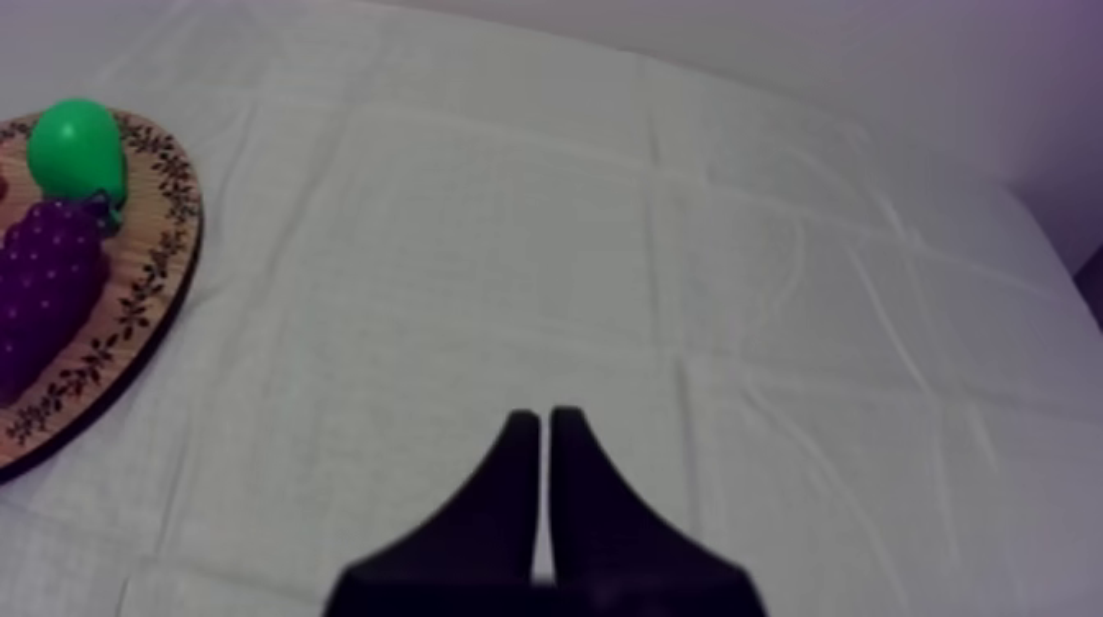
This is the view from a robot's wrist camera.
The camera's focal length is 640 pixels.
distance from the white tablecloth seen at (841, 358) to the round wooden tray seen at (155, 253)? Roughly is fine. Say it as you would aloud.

Forty-two centimetres

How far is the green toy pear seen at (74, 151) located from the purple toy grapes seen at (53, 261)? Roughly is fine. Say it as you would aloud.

Nine centimetres

